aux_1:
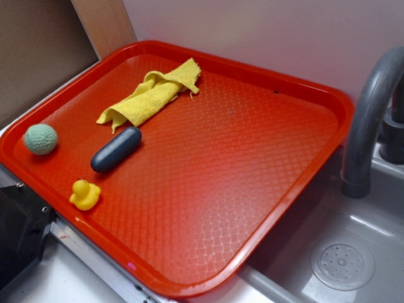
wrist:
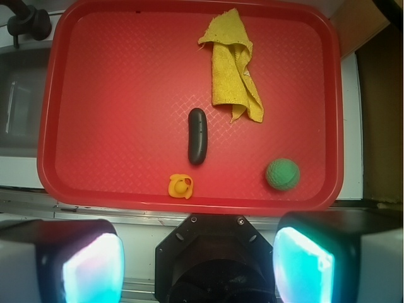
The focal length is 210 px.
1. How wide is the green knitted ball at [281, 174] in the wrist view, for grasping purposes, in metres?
Approx. 0.040 m
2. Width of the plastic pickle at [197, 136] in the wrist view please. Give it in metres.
Approx. 0.024 m
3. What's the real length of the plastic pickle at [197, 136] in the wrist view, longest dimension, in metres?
Approx. 0.074 m
